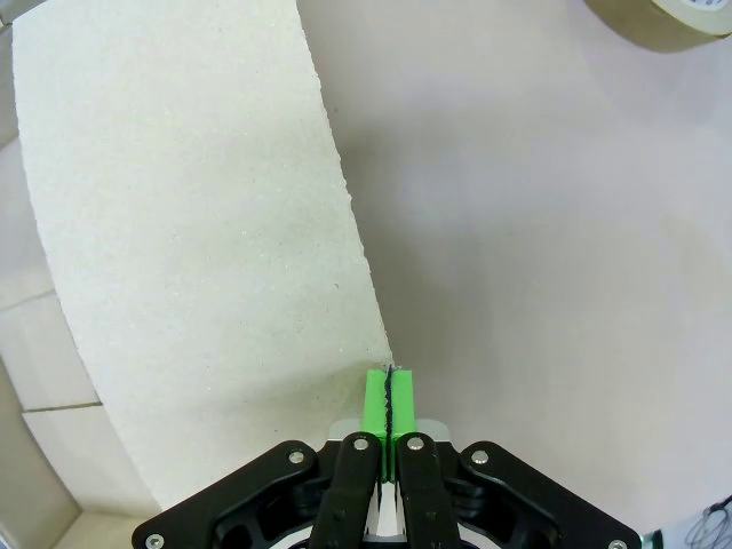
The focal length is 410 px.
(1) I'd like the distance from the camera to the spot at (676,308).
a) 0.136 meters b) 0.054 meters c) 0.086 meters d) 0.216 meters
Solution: d
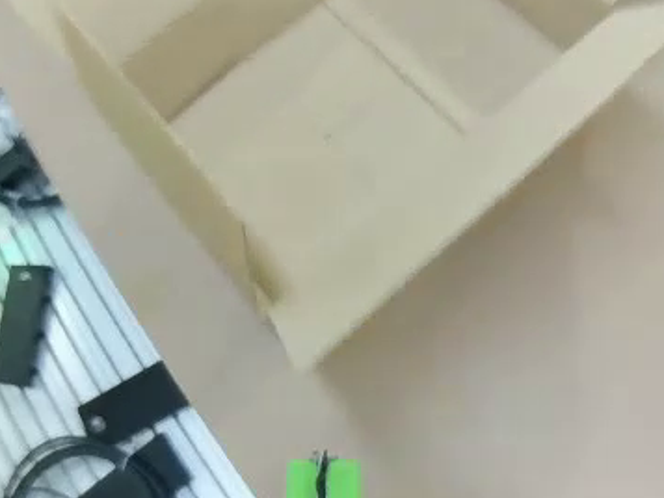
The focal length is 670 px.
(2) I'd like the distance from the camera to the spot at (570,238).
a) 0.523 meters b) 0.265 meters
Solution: a
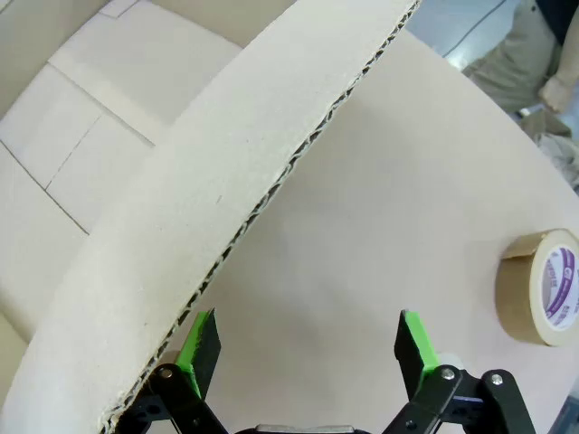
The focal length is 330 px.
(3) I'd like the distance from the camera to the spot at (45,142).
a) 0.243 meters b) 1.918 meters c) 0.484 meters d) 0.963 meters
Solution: a
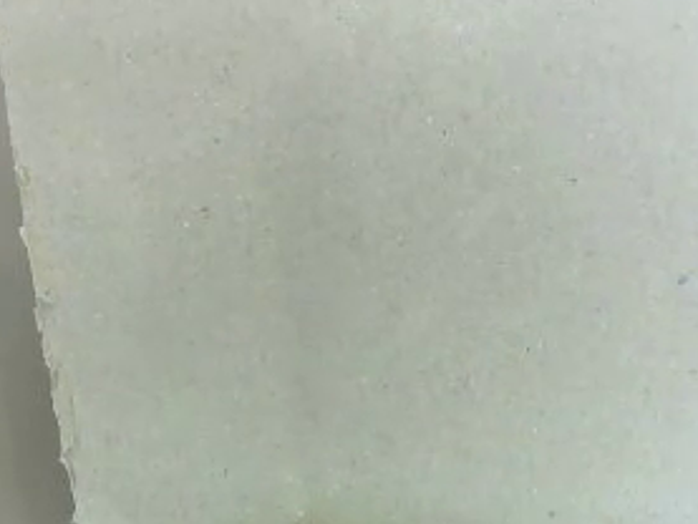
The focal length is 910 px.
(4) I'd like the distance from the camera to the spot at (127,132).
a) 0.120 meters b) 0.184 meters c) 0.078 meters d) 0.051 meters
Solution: a
